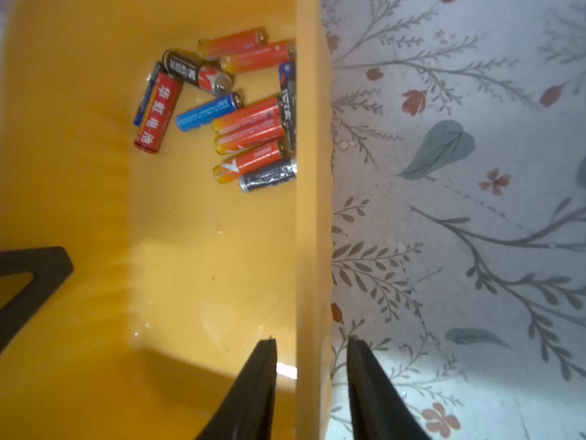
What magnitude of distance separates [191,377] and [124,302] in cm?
6.5

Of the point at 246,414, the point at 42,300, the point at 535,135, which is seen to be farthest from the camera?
the point at 42,300

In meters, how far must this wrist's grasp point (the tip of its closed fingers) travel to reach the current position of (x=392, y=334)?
0.046

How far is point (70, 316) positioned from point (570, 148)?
0.843ft

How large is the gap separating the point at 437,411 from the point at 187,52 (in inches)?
9.10

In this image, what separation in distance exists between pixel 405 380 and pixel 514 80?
13.5 cm

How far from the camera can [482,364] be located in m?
0.102

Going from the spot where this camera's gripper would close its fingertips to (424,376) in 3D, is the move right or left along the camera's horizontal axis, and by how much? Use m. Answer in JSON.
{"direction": "right", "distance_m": 0.054}

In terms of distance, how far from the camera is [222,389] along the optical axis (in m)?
0.153

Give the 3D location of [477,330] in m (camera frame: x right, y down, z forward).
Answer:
(0.081, 0.045, 0.103)

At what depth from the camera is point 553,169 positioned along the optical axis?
9.3 cm

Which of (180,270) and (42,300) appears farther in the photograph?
(180,270)

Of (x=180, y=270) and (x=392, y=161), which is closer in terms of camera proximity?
(x=392, y=161)

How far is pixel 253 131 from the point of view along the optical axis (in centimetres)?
13.8

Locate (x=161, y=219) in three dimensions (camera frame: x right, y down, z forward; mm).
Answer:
(-88, -1, 173)

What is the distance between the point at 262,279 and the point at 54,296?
11.1 centimetres

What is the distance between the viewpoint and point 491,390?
3.96 inches

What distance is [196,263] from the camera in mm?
162

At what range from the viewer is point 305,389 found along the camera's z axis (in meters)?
0.070

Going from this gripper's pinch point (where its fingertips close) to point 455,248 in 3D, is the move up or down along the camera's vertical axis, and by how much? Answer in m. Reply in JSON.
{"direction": "up", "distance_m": 0.037}

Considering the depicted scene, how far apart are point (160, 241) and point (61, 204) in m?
0.052

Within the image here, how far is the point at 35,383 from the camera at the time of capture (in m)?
0.136

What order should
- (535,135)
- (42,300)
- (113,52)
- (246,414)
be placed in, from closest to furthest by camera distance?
(246,414) < (535,135) < (42,300) < (113,52)

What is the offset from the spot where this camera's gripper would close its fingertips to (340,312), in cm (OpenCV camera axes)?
(1.8, -0.4, 3.2)

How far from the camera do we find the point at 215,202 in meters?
0.158

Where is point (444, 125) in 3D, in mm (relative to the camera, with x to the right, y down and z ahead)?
(71, -41, 109)

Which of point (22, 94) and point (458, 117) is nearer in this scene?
point (458, 117)
